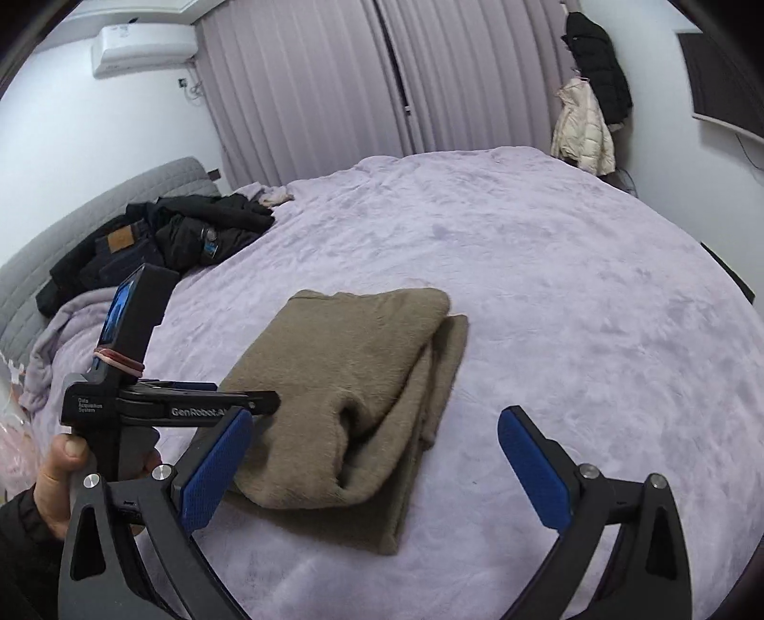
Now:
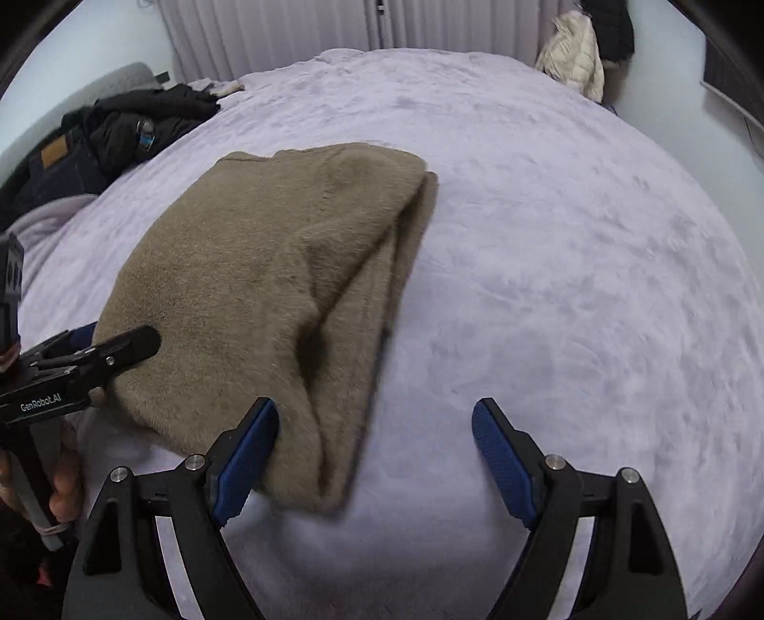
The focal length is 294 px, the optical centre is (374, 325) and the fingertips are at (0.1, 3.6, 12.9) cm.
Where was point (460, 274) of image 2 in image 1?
[482, 402]
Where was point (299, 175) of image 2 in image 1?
[359, 321]
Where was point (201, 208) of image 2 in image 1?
[286, 341]
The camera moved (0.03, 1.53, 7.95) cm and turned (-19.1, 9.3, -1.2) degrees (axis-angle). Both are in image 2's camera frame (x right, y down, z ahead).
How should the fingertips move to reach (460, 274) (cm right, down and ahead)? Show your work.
Same point in image 1: (482, 402)
Lens distortion: too large to triangulate
Estimated depth ≈ 16.2 cm
Right of the camera ≈ 5.0 cm
Down from the camera ≈ -3.0 cm
From the fingertips = (right, down, depth) - fingertips = (5.0, -3.0, 16.2) - (0.1, 3.6, 12.9) = (4.9, -6.6, 3.3) cm
Is that point where the fingertips would close? no
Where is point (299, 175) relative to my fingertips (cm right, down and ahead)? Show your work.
Same point in image 1: (359, 321)
Lens distortion: too large to triangulate
Estimated depth ≈ 19.5 cm
Right of the camera ≈ -5.6 cm
Down from the camera ≈ -11.3 cm
From the fingertips = (right, down, depth) - fingertips = (-5.6, -11.3, 19.5) - (0.1, 3.6, 12.9) = (-5.7, -14.9, 6.6) cm
Is that point where the fingertips would close? no
